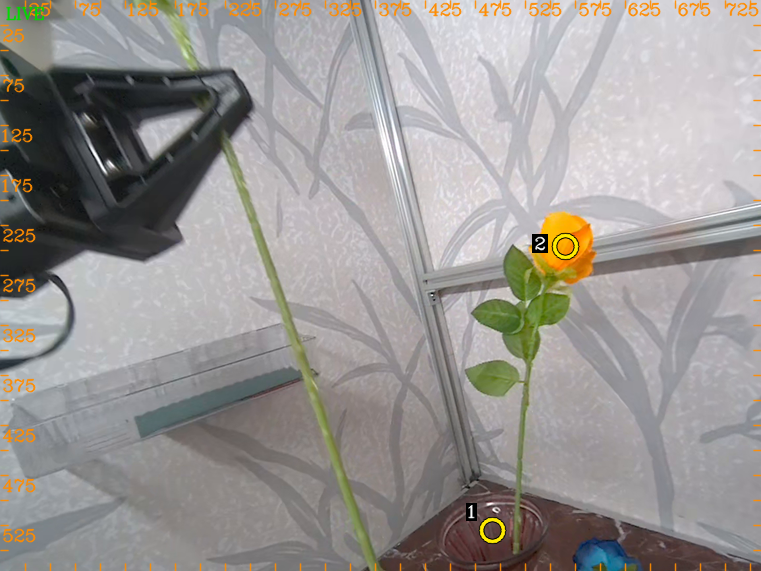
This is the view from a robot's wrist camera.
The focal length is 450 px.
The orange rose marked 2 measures 5.9 cm across.
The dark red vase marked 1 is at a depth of 42.1 cm.
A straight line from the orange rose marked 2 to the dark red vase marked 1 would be 26.6 cm long.
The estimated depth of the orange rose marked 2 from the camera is 43.7 cm.
